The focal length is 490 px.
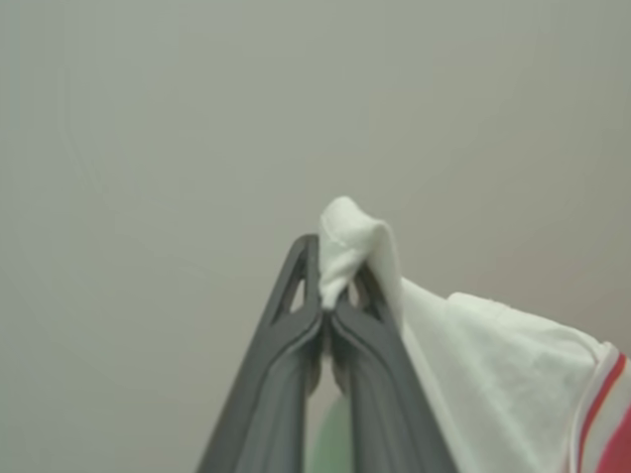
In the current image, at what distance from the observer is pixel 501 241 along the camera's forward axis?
1.236 ft

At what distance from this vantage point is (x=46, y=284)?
295 millimetres

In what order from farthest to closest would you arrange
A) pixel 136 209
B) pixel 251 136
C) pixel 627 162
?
pixel 627 162 → pixel 251 136 → pixel 136 209

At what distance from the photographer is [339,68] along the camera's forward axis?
14.54 inches

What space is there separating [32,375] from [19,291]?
54 millimetres

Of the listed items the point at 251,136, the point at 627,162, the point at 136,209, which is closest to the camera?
the point at 136,209

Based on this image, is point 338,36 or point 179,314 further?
point 338,36

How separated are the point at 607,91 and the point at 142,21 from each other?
372mm

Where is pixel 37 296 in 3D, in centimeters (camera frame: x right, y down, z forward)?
(-17.2, 3.7, 29.5)

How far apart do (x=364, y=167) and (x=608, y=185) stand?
0.675ft

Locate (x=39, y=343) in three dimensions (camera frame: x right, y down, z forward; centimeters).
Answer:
(-17.2, 6.7, 29.7)

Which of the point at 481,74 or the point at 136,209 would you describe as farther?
the point at 481,74

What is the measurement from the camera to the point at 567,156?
15.02 inches

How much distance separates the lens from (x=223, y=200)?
30.7cm

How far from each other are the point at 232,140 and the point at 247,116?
0.93 inches

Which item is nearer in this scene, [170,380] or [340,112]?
[170,380]

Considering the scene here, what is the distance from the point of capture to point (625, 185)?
394 millimetres

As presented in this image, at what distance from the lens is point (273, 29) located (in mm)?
372

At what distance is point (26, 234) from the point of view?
0.292m

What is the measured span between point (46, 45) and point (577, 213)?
1.407 ft

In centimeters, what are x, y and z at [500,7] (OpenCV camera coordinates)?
(14.8, -18.4, 37.9)

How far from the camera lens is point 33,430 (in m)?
0.300

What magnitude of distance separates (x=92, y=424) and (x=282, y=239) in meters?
0.168
